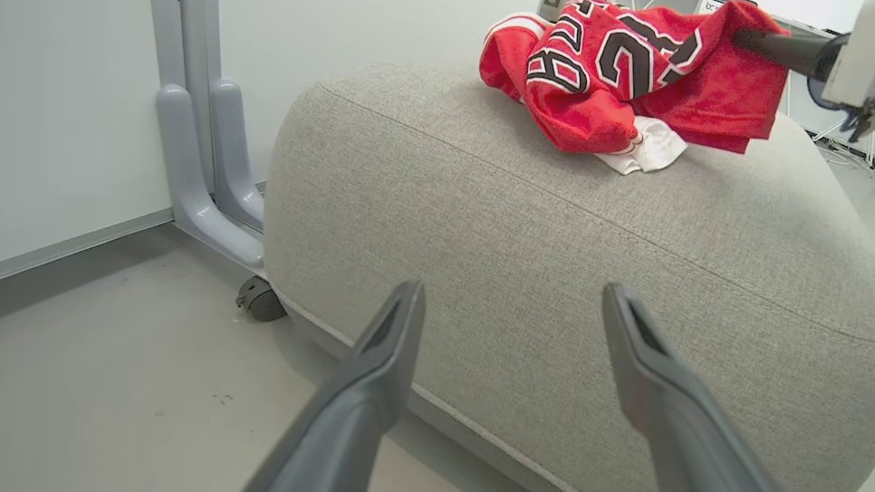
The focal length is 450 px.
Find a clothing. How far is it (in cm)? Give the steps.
Position in the image: (634, 81)
Opposite edges: (485, 83), (782, 86)
Span in pixels = sqrt((782 - 485)**2 + (86 - 83)**2) = 297 px
Physical span ~ 22.3 cm
Depth = focal length * physical span / span in pixels = 450 * 22.3 / 297 = 33.8 cm
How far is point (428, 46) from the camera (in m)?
0.891
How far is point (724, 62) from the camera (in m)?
0.324
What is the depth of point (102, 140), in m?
0.466
